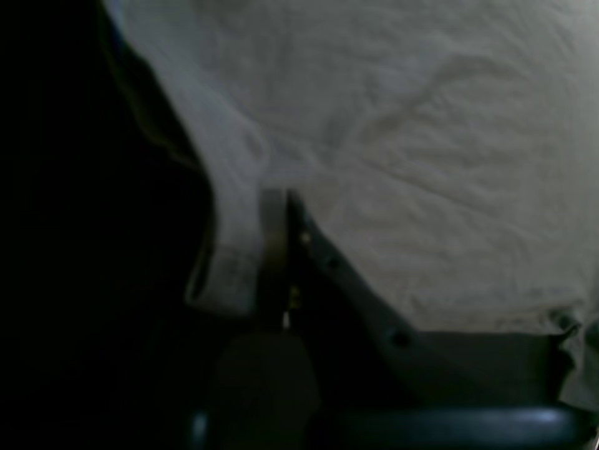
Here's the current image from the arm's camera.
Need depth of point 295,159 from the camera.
7.0 inches
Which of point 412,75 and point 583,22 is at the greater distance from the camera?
point 583,22
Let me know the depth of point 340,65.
7.6 inches
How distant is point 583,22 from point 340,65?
12.7 inches
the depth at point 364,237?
7.8 inches
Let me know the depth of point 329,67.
7.4 inches
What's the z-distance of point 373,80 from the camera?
7.9 inches
